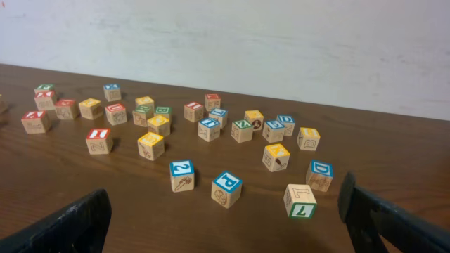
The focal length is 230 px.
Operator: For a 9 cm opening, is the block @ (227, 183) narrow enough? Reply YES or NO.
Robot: YES
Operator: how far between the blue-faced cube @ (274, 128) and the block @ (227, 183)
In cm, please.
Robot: ~17.1 cm
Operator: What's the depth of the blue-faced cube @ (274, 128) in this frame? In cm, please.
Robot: ~42.1 cm
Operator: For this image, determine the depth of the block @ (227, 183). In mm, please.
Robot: ~292 mm
